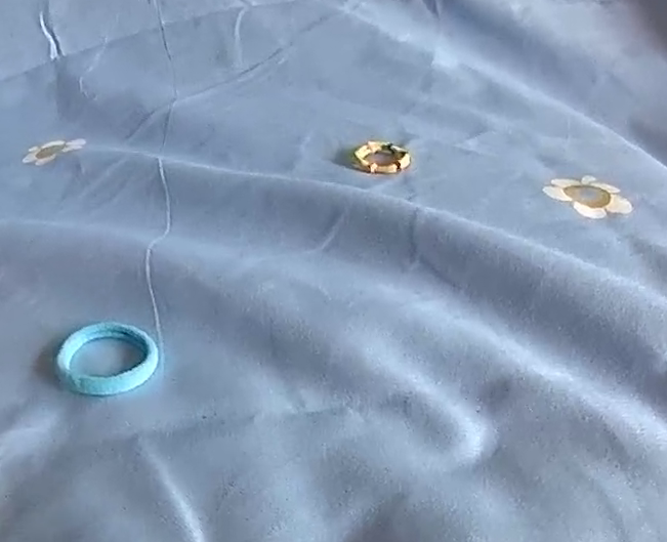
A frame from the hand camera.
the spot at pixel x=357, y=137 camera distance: 0.370 m
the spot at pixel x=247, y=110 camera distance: 0.405 m
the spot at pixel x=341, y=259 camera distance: 0.252 m
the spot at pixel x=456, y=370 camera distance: 0.200 m
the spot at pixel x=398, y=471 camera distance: 0.171 m
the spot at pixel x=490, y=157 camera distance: 0.349 m
